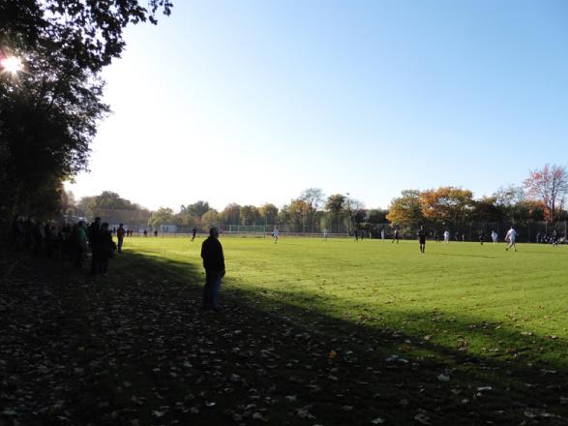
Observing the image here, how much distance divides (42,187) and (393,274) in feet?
91.0

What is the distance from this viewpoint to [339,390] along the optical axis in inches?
224

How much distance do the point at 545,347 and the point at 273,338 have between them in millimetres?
4815

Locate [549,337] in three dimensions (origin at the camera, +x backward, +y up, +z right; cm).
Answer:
(-792, -227, 484)

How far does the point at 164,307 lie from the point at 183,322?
206cm

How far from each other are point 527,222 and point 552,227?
4962mm

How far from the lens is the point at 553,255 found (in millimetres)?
30062

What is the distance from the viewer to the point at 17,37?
1385 cm

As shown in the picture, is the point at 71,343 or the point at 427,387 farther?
the point at 71,343

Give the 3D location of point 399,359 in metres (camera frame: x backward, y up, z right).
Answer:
(-7.01, -2.37, 1.86)

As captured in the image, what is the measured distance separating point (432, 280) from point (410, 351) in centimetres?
906

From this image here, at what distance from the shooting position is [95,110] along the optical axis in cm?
3202

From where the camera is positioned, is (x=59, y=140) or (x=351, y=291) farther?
(x=59, y=140)

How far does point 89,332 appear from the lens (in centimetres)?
881

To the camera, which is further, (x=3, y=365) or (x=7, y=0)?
(x=7, y=0)

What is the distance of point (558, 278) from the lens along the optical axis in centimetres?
1608

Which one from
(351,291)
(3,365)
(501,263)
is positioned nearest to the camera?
(3,365)

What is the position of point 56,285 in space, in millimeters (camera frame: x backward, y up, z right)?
(-15075, -2513, -7923)

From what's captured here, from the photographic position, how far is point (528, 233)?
2872 inches

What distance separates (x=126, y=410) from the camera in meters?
5.04

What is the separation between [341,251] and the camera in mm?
34203

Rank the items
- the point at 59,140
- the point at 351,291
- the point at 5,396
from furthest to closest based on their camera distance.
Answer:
1. the point at 59,140
2. the point at 351,291
3. the point at 5,396

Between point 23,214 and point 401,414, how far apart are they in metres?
42.9
